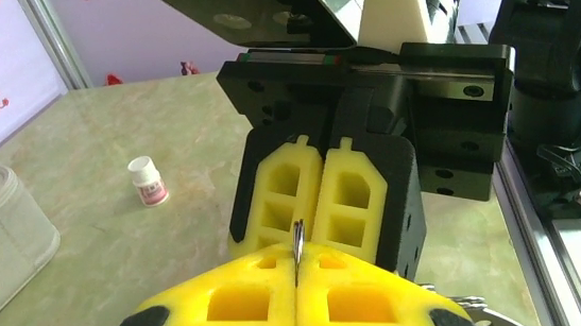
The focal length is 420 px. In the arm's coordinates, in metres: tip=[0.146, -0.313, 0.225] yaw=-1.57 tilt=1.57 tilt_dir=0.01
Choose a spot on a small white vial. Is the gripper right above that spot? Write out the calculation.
Small white vial: at (147, 179)
Spot straight below the gripper: below the image
Offset right in the image ≈ -0.205 m
Offset up in the image ≈ 0.274 m
Image right, in the arm's axes = (cos(yaw), sin(yaw)) = (cos(-1.57), sin(-1.57)) = (0.001, -1.000)
Image up, in the arm's axes = (-sin(yaw), cos(yaw)) = (1.000, 0.001)
Move = offset right × image right + offset up × image up = -0.205 × (0.001, -1.000) + 0.274 × (1.000, 0.001) = (0.274, 0.205) m
New position = tip + move = (0.146, -0.313) + (0.274, 0.205) = (0.420, -0.108) m
Length of the move = √(0.274² + 0.205²) = 0.342 m
Lined up (within 0.02 m)? 0.342 ≥ 0.02, so no
